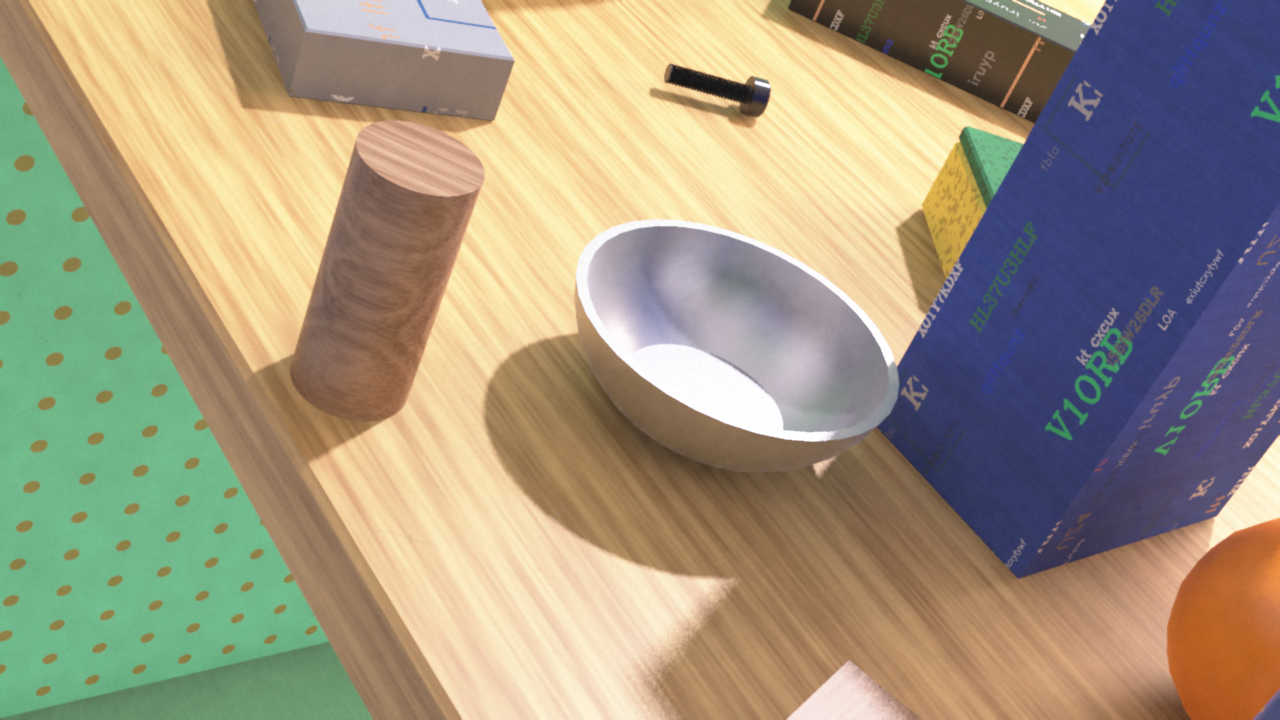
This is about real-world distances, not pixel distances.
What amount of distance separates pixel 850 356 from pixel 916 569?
0.07 m

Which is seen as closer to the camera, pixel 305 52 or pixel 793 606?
pixel 793 606

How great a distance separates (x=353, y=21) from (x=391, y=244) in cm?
16.9

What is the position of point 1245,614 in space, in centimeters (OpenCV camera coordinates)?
(14.8, 6.2, 38.9)

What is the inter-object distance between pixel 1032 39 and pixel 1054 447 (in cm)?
32.5

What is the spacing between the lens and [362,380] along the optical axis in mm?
392

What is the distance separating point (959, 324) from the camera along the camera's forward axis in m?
0.45

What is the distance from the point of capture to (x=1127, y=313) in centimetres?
40.8

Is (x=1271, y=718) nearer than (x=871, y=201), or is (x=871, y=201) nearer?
(x=1271, y=718)

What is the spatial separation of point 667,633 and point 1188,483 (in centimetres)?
18.3

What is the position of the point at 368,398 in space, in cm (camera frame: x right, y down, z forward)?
(-6.8, 1.0, 39.6)

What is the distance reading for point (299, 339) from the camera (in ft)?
1.31

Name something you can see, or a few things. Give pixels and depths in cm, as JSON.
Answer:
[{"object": "bolt", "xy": [723, 88], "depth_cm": 61.2}, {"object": "bowl", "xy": [729, 347], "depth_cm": 47.5}]

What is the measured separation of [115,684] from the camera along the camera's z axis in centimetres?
130.8

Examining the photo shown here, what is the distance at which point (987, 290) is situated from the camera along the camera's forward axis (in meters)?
0.44

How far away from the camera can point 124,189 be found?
45.0 cm

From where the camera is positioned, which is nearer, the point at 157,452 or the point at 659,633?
the point at 659,633

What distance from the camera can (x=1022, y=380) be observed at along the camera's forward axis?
436 mm
